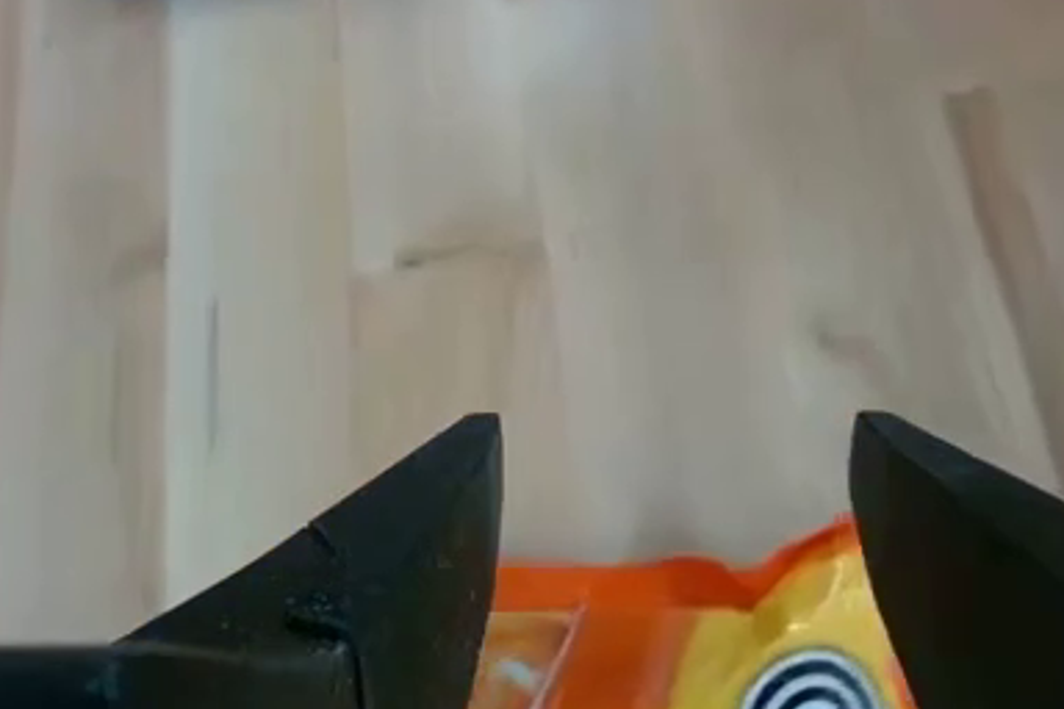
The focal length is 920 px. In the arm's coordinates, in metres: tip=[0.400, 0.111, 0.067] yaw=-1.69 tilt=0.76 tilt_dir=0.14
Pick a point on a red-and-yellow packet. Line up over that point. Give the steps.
Red-and-yellow packet: pixel (688, 677)
Spot straight below the gripper: (757, 539)
Gap right in the picture ≈ -0.008 m
Gap up in the picture ≈ -0.023 m
Picture right, in the arm's axes = (cos(yaw), sin(yaw)) = (cos(-1.69), sin(-1.69)) = (-0.119, -0.993)
Picture up, in the arm's axes = (-sin(yaw), cos(yaw)) = (0.993, -0.119)
Move = gap right × picture right + gap up × picture up = -0.008 × (-0.119, -0.993) + (-0.023) × (0.993, -0.119) = (-0.022, 0.011) m
New position = tip + move = (0.400, 0.111) + (-0.022, 0.011) = (0.378, 0.122) m
Length of the move = √((-0.022)² + 0.011²) = 0.025 m
Already lined up (within 0.02 m)? 0.025 ≥ 0.02, so no
